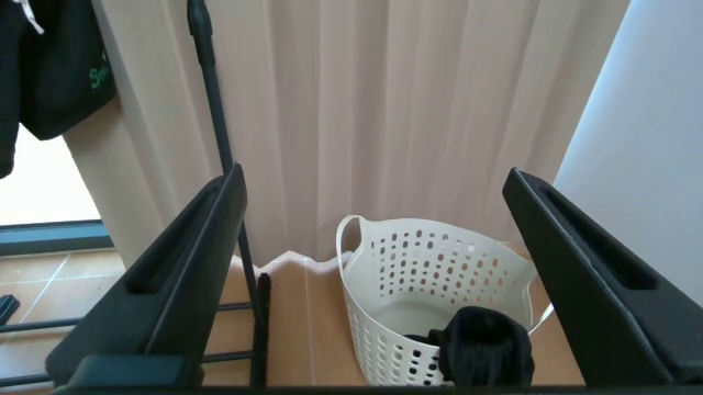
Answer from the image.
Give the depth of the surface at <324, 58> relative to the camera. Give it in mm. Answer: 802 mm
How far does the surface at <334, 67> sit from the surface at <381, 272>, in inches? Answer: 20.9 in
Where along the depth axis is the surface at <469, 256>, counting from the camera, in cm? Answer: 88.4 cm
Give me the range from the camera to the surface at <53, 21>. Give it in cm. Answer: 59.1 cm
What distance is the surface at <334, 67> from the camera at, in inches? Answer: 32.3 in
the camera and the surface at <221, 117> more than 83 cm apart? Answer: no
